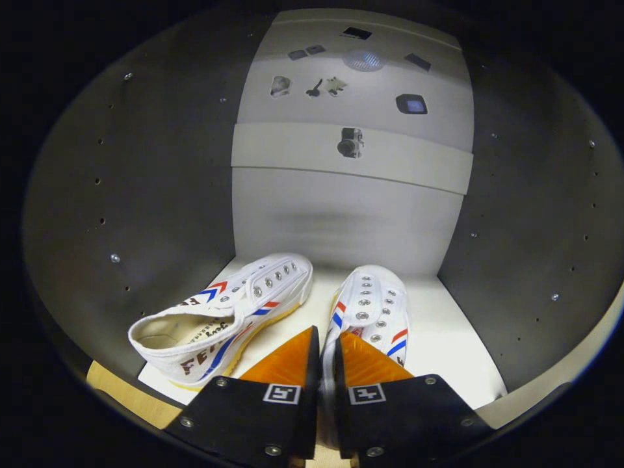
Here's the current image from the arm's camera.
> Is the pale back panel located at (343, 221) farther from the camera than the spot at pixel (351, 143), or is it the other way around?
The pale back panel located at (343, 221) is further.
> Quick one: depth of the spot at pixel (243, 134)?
25 cm, roughly.
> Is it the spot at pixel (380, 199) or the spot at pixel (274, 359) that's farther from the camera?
I think the spot at pixel (380, 199).
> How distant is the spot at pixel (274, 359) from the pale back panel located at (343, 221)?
22 cm
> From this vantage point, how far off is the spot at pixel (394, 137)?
23 cm.
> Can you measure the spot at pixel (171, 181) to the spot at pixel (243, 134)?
Roughly 14 cm.
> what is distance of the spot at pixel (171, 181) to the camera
It's 16 cm away.
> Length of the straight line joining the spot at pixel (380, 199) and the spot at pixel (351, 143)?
About 9 cm.
